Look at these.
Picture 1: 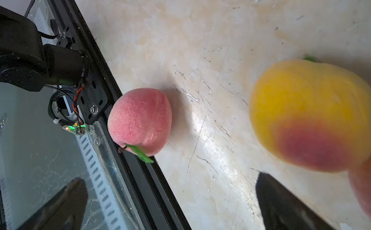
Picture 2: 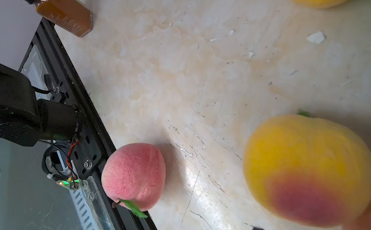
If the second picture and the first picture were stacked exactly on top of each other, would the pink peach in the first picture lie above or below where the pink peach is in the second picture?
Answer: Above
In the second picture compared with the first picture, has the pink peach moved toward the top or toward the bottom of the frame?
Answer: Toward the bottom
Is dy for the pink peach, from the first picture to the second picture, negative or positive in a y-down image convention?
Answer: Positive
